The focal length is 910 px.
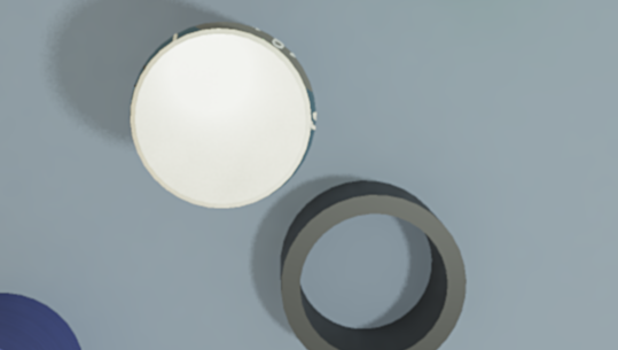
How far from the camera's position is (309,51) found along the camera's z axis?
49.2 centimetres

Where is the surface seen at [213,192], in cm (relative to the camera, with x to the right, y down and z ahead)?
(-3.7, 0.7, 34.9)

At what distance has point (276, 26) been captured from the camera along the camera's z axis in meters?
0.49

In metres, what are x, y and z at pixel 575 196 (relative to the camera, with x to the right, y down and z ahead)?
(0.150, 0.012, 0.510)

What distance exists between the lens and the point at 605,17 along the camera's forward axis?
496mm

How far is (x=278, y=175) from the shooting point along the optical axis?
0.35 metres

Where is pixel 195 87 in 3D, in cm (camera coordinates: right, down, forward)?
(-4.3, -3.3, 34.3)

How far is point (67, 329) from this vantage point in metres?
0.50

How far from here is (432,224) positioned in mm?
460

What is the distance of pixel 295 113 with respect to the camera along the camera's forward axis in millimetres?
346

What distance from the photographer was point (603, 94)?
502 mm

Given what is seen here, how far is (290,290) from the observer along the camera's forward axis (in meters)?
0.46

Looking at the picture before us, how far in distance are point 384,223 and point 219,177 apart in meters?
0.18
